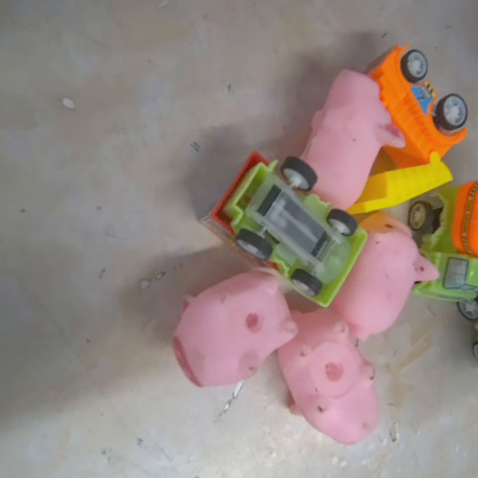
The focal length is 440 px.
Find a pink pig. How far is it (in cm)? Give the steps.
Position in the image: (327, 372)
Opposite edges: (288, 388), (371, 363)
Apparent span = sqrt((371 - 288)^2 + (388 - 363)^2) = 87 px
Physical span ≈ 3.1 cm
Depth = focal length * physical span / apparent span = 440 * 3.1 / 87 = 15.7 cm
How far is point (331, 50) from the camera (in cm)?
18.5
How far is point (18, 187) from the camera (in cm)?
14.4
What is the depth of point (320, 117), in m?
0.156
